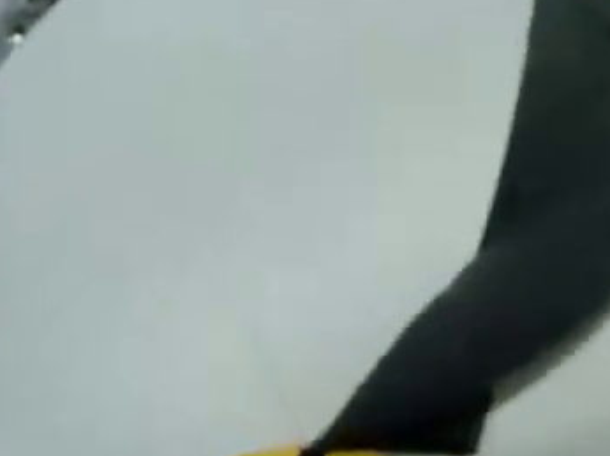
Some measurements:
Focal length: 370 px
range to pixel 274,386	0.152 m.
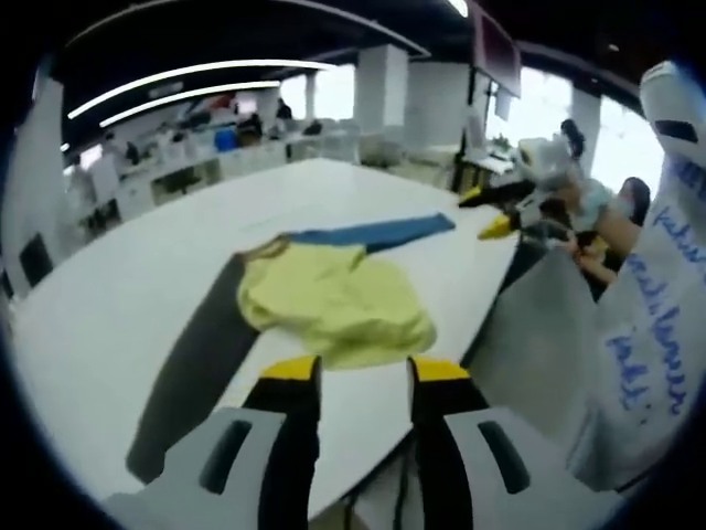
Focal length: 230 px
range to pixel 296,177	0.983 m.
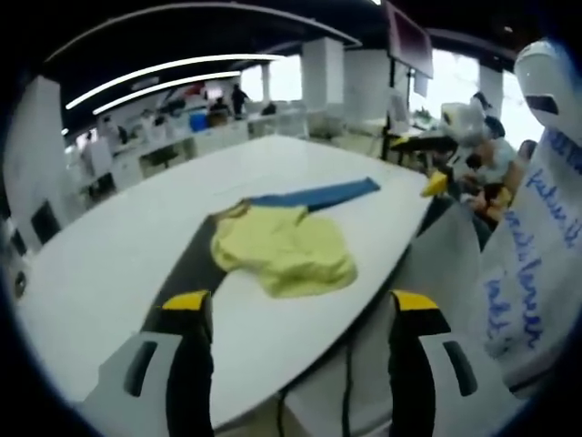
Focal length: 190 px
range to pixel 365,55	3.449 m.
